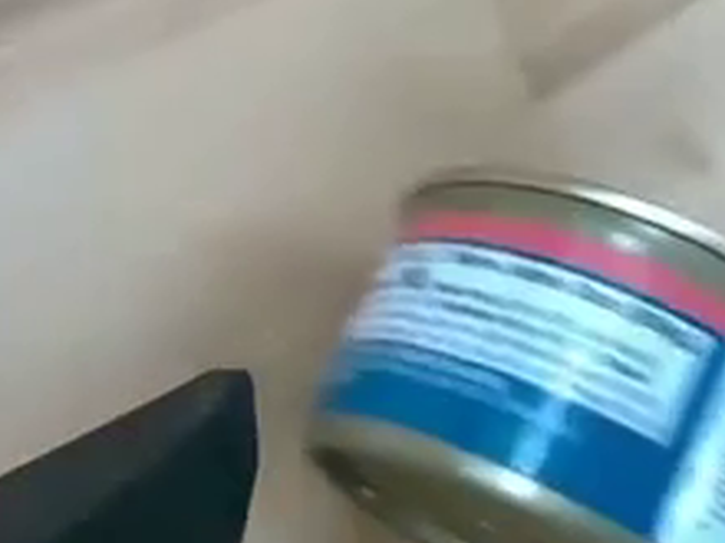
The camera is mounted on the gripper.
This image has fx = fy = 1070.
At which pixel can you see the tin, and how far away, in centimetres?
(591, 416), 13.3 cm
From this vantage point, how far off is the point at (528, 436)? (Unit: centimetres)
13.4
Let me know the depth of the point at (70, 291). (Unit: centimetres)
16.9
